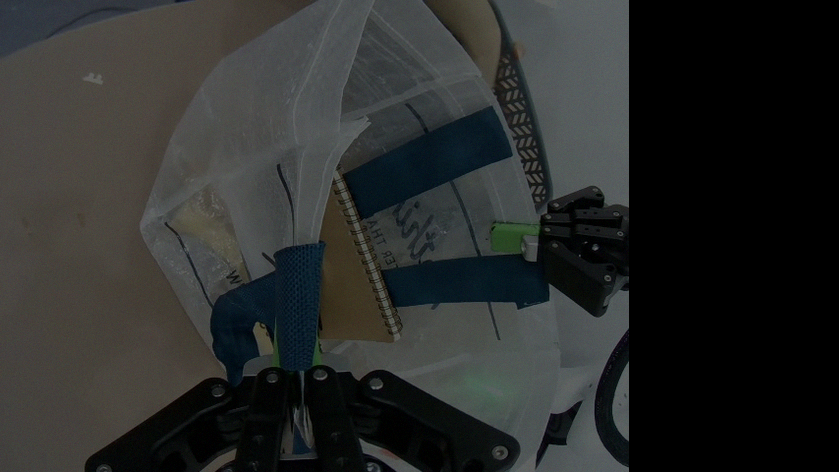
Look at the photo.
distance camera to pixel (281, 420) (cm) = 8.7
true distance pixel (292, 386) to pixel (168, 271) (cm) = 23.8
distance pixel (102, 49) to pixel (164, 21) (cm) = 7.3
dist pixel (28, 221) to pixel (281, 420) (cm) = 30.4
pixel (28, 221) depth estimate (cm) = 25.3
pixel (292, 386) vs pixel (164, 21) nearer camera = pixel (292, 386)
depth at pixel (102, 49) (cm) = 27.7
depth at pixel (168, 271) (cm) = 31.4
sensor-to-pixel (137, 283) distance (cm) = 30.6
